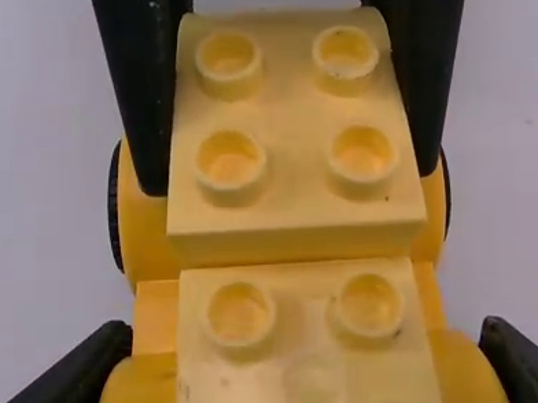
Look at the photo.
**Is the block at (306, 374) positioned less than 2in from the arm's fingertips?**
yep

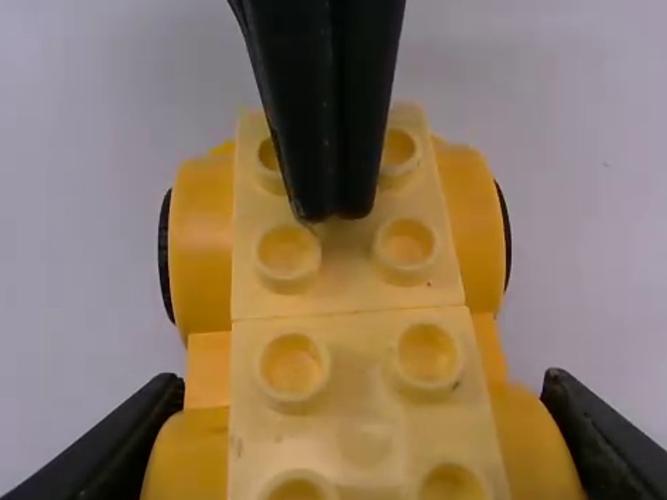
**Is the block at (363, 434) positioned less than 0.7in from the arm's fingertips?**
nope

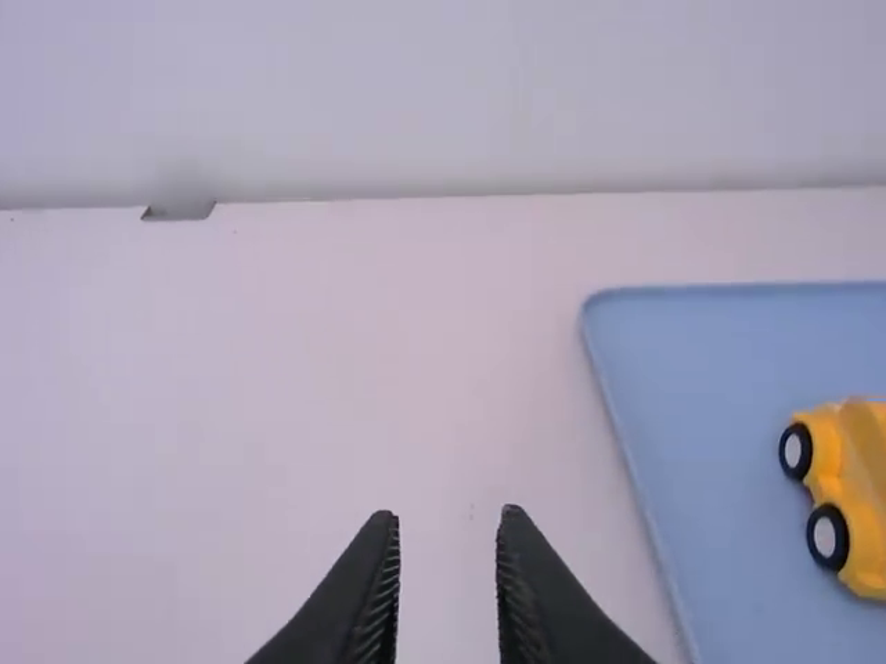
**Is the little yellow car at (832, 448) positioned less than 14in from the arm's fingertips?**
yep

